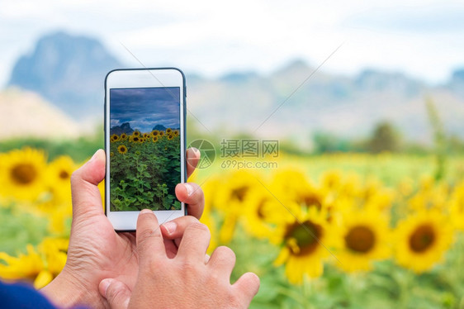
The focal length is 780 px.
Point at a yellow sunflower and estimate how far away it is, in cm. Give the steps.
Location: (304, 243)
Opposite edges: (300, 283), (307, 208)
Size in pixels = √((307 − 300)² + (283 − 208)²) = 75 px
Actual size ≈ 17.0 cm
Distance = focal length × actual size ÷ size in pixels = 780 × 17.0 ÷ 75 = 176.8 cm
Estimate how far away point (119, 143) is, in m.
1.470
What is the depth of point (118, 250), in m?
1.480
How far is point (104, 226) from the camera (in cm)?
147.0
